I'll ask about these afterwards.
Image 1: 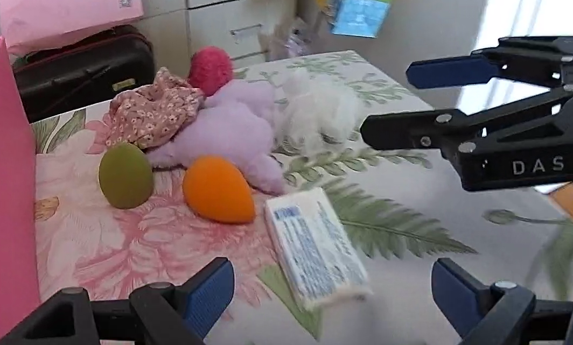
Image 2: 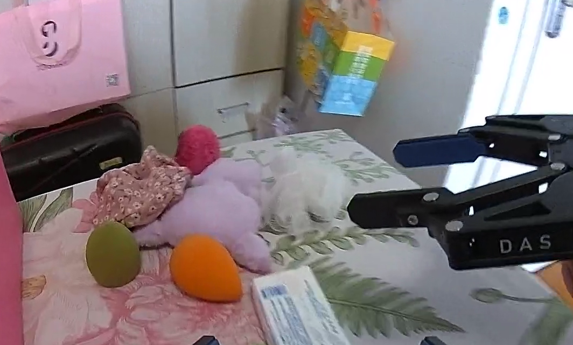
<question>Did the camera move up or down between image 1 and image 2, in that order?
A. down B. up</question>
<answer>B.</answer>
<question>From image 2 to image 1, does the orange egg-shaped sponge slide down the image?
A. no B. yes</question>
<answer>A.</answer>
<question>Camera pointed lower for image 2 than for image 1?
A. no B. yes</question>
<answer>A.</answer>
